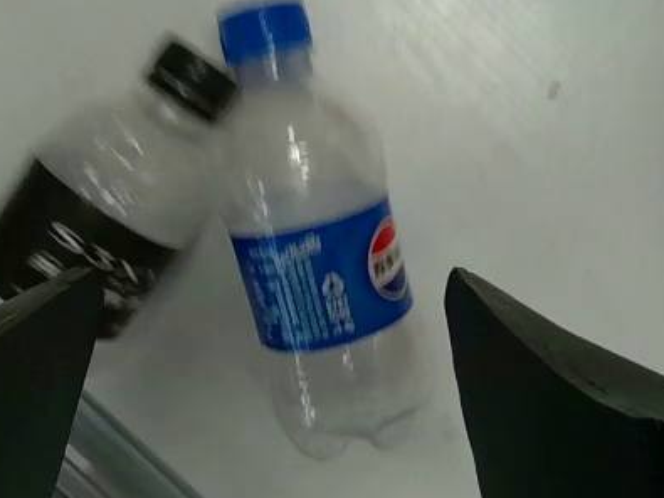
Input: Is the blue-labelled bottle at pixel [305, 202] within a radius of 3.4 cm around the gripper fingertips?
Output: No.
